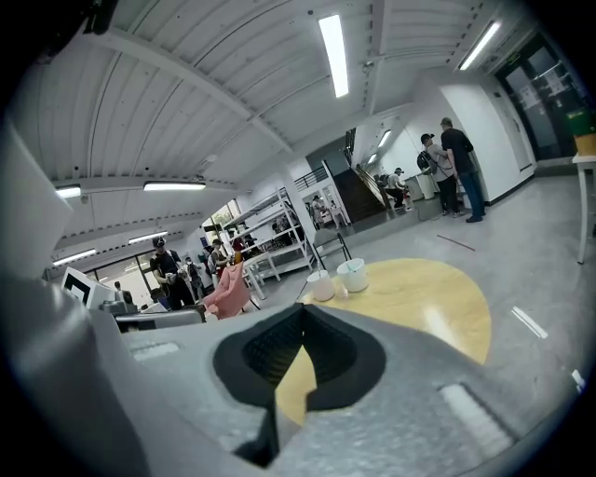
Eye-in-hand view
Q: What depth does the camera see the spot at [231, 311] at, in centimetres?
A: Depth: 168.9 cm.
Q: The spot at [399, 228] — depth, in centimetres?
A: 292.1 cm from the camera.
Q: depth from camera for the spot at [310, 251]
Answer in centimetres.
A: That's 376.8 cm.
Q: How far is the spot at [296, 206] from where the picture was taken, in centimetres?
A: Close to 348.1 cm.
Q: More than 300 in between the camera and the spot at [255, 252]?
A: No
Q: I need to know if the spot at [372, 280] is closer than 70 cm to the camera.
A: Yes
